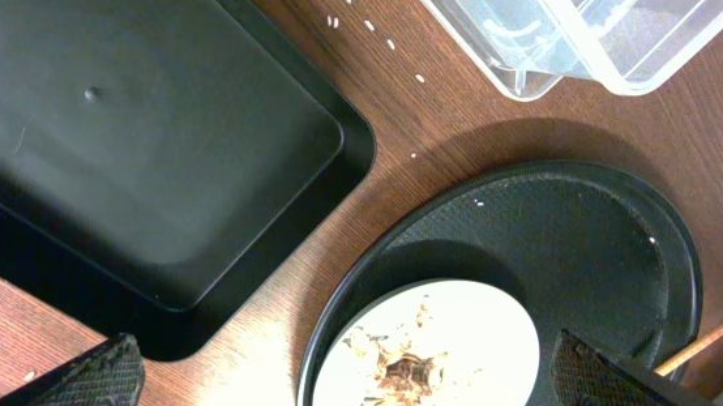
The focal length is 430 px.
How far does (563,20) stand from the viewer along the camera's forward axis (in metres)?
0.172

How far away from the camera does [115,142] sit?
0.237 metres

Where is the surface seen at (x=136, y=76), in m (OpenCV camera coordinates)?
(-0.125, -0.070, 0.230)

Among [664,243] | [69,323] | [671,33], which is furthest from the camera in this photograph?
[664,243]

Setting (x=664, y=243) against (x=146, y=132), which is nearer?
(x=146, y=132)

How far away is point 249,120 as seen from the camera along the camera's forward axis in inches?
9.95

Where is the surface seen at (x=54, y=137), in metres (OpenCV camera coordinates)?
(-0.171, -0.036, 0.229)

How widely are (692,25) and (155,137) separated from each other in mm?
281

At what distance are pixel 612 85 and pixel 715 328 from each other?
1.261 ft

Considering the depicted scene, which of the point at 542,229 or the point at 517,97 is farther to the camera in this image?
the point at 542,229

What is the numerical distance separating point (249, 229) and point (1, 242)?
0.133m

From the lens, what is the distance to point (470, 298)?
325mm

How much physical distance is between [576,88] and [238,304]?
275 millimetres

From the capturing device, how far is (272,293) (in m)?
0.294

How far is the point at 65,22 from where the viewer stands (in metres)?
0.214

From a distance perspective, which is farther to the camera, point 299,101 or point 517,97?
point 517,97

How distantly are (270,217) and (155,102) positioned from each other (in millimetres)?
96

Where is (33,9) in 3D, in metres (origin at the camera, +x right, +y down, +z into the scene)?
(-0.167, -0.098, 0.209)

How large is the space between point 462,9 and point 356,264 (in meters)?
0.175

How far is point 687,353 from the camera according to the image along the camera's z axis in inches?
15.32

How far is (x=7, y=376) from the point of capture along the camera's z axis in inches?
10.40

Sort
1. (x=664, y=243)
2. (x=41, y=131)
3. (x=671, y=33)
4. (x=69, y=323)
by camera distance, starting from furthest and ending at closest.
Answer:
(x=664, y=243) > (x=69, y=323) > (x=41, y=131) > (x=671, y=33)

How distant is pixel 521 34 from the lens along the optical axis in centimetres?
27.6
